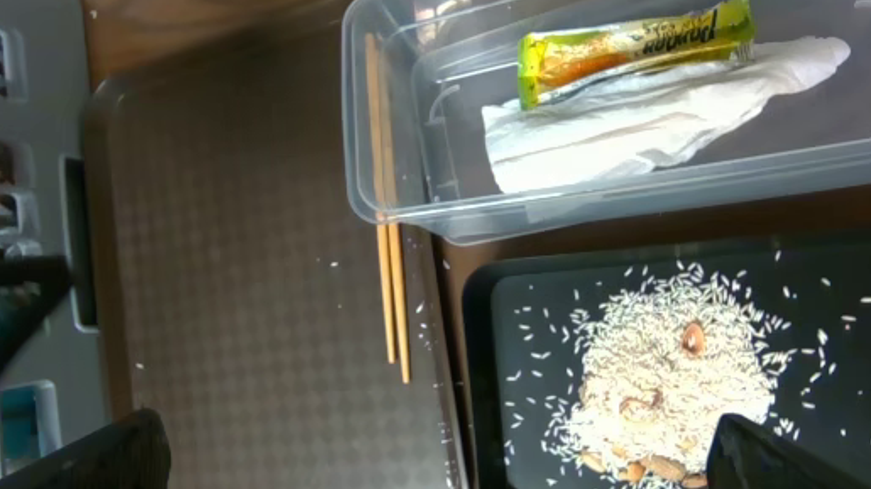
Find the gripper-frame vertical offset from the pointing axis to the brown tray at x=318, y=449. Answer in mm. The gripper should go 224 millimeters down.
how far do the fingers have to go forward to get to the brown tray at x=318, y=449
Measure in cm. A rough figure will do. Approx. 24 centimeters.
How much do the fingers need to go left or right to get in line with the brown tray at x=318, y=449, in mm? 85 millimeters left, roughly.
